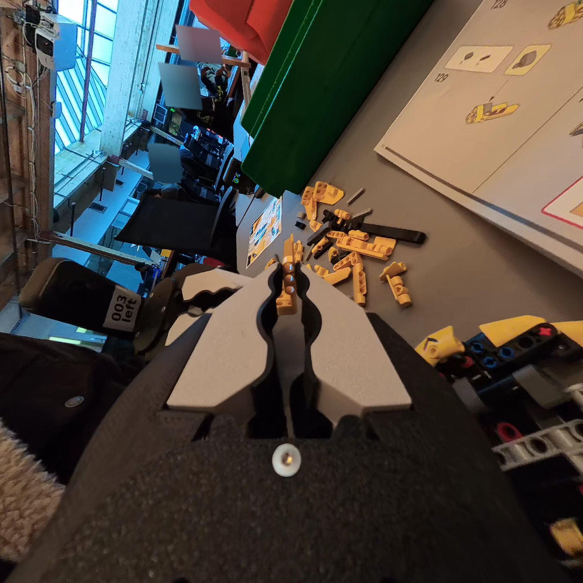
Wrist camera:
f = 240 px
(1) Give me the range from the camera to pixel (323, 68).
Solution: ~0.280m
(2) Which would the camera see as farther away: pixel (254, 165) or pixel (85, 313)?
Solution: pixel (254, 165)
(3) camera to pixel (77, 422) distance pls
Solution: ~0.267m
